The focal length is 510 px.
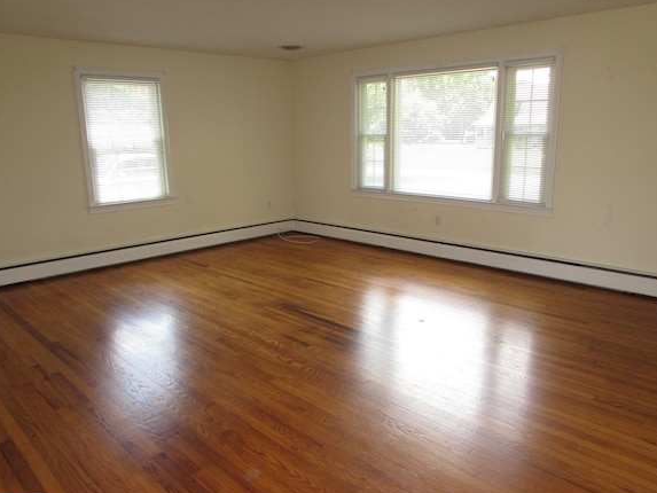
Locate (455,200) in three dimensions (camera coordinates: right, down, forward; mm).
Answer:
(1413, -516, 5660)

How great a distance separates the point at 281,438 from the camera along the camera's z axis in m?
2.50

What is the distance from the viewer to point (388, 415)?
2.69 meters

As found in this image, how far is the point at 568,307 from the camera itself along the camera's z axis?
13.8 feet

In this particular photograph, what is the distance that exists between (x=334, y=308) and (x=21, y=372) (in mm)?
2277

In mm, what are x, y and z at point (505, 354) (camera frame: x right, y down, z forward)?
(1174, 721, 3385)

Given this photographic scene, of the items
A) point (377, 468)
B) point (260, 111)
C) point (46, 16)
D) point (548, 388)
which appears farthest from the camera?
point (260, 111)

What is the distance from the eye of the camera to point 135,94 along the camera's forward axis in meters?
5.73

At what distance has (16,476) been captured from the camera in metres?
2.23

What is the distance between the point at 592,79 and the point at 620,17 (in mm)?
511

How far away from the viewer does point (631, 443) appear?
244 centimetres

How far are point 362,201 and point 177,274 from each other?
8.40 ft

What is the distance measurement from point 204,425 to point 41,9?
3.42 meters

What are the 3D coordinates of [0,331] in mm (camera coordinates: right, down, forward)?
(-2495, 650, 3851)

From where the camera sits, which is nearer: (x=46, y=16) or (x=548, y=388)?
(x=548, y=388)

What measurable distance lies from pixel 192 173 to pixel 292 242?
1.58 metres

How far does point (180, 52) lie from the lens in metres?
6.00

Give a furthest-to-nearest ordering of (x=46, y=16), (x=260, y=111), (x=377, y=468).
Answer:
(x=260, y=111)
(x=46, y=16)
(x=377, y=468)

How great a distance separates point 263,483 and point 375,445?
1.88ft

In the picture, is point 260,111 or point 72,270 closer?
point 72,270

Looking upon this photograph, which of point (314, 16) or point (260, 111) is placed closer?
point (314, 16)

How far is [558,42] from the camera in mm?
4634

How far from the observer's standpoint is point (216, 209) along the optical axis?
667 centimetres
